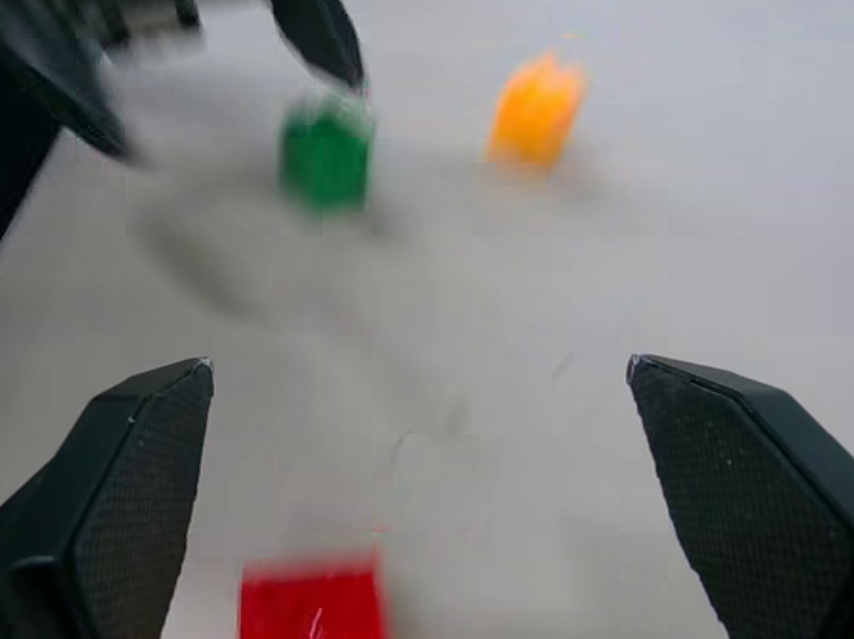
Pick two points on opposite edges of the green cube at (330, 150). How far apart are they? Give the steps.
Real span ≈ 3.8 cm
Edge pixels: (280, 145), (369, 155)
Span in pixels = √((369 - 280)² + (155 - 145)²) = 90 px
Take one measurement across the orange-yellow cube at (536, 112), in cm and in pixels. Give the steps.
Real span ≈ 3.9 cm
Edge pixels: (500, 99), (572, 125)
Span in pixels = √((572 - 500)² + (125 - 99)²) = 77 px
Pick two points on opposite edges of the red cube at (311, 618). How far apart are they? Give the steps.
Real span ≈ 2.9 cm
Edge pixels: (240, 618), (383, 618)
Span in pixels = 383 - 240 = 143 px
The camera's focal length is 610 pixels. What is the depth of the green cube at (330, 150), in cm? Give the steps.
Distance = focal length × real span / span in pixels = 610 × 3.8 / 90 = 25.8 cm
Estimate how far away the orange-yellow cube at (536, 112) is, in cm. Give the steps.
Distance = focal length × real span / span in pixels = 610 × 3.9 / 77 = 30.9 cm
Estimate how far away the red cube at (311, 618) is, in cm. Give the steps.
Distance = focal length × real span / span in pixels = 610 × 2.9 / 143 = 12.4 cm
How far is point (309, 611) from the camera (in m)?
0.12
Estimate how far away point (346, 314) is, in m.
0.23
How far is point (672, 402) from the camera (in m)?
0.09
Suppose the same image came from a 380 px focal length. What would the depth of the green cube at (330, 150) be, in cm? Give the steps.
Distance = focal length × real span / span in pixels = 380 × 3.8 / 90 = 16.0 cm
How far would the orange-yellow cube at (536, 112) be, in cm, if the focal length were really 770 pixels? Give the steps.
Distance = focal length × real span / span in pixels = 770 × 3.9 / 77 = 39.0 cm
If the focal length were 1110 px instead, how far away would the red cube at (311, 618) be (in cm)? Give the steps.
Distance = focal length × real span / span in pixels = 1110 × 2.9 / 143 = 22.5 cm
